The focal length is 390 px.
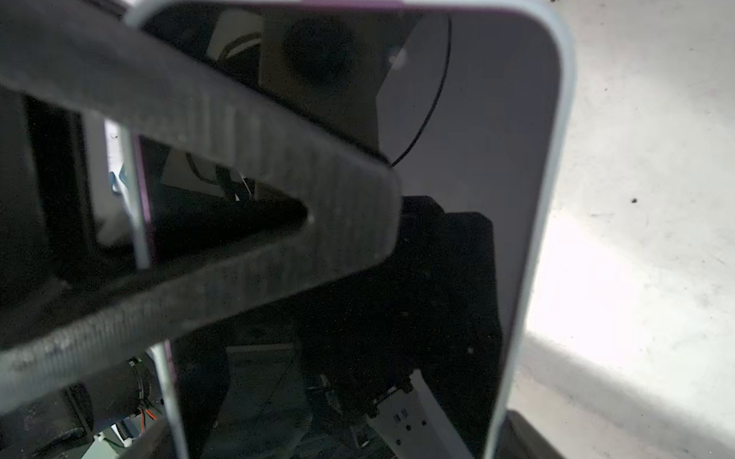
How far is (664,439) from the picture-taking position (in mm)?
236

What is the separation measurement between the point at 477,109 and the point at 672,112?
0.697 feet

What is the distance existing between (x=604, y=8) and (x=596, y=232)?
0.118 m

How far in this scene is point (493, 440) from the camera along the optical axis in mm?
90

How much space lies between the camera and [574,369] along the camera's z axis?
250 millimetres

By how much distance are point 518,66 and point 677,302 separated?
0.738ft

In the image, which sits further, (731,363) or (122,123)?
(731,363)

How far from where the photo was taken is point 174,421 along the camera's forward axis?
0.080m

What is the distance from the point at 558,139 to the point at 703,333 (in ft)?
0.731

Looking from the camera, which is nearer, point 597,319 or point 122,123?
point 122,123

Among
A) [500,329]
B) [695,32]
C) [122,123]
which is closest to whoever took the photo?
[122,123]

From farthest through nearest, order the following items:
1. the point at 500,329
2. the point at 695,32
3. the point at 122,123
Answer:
the point at 695,32
the point at 500,329
the point at 122,123

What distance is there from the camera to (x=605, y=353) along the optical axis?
9.60 inches

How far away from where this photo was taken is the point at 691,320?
22.8cm

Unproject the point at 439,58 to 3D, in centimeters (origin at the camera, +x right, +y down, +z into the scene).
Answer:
(1.2, -2.7, 6.5)

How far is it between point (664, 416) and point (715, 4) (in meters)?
0.206

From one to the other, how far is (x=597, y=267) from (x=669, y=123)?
0.266 feet

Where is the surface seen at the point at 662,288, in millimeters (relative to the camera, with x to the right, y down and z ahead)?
(161, 30, 231)

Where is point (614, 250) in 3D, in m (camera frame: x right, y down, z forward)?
(0.140, 0.011, 0.238)

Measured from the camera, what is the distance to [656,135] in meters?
0.225

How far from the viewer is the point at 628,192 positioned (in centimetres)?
23.2

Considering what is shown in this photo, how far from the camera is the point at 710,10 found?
8.33 inches

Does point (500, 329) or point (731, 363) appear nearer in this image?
point (500, 329)
